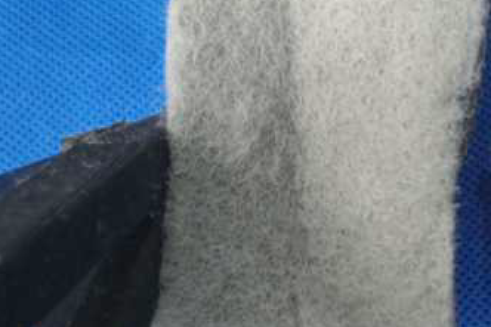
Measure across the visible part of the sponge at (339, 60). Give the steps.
Actual size ≈ 5.0 cm
Endpoints: (167, 44), (478, 73)
Apparent size = √((478 − 167)² + (73 − 44)²) = 312 px
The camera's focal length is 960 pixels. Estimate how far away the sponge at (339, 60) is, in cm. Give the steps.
Distance = focal length × actual size ÷ apparent size = 960 × 5.0 ÷ 312 = 15.4 cm
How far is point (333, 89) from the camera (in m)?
0.159
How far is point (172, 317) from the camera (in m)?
0.159
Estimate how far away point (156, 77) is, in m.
0.188
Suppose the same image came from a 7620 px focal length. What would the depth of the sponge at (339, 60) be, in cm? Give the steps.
Distance = focal length × actual size ÷ apparent size = 7620 × 5.0 ÷ 312 = 122.1 cm
